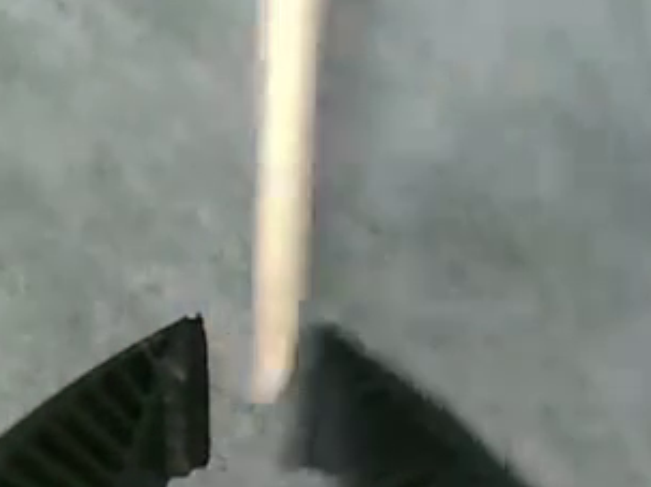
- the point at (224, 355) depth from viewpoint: 6 inches
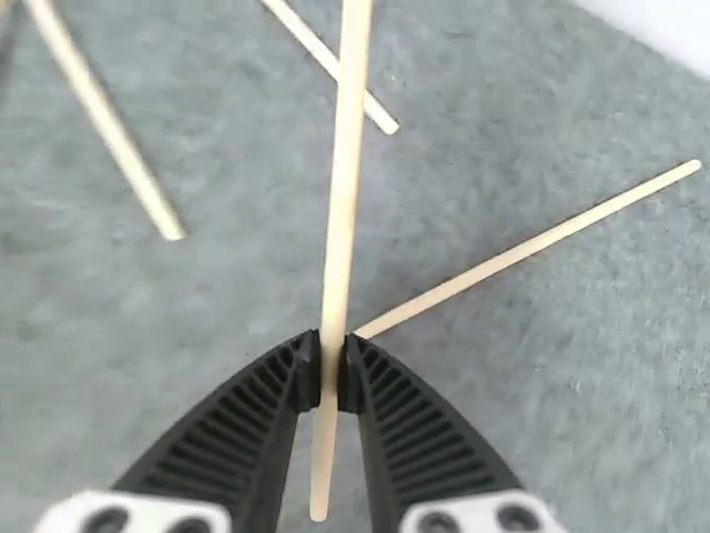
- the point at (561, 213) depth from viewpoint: 9 inches
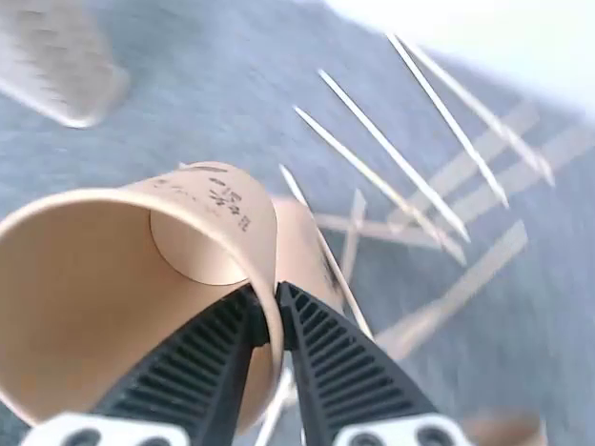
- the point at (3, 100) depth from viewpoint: 16 inches
